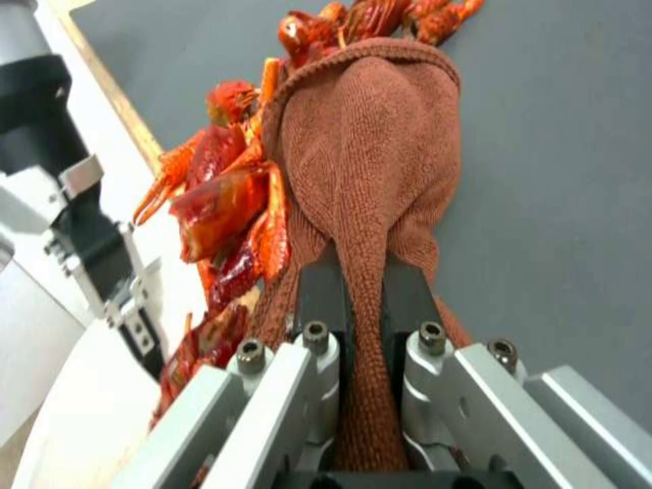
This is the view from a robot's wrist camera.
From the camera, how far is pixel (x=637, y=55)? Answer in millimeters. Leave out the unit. 206
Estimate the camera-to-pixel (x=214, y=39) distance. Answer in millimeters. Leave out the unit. 320
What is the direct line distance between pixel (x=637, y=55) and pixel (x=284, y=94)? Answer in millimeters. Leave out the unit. 222
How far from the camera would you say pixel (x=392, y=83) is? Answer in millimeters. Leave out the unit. 136
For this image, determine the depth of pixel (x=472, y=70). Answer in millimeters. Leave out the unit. 231
